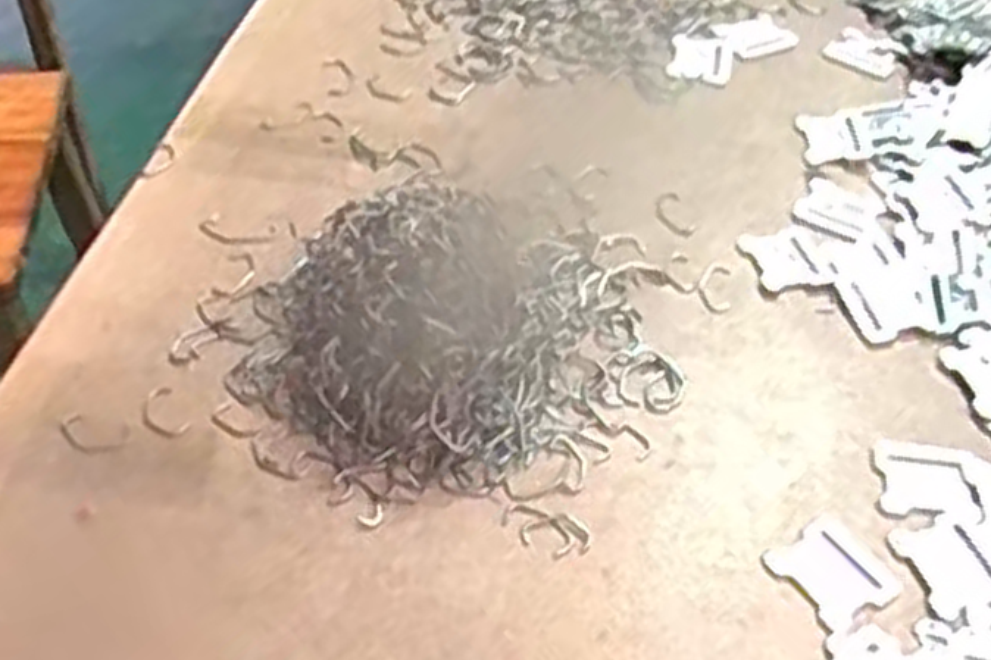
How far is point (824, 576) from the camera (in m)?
0.543
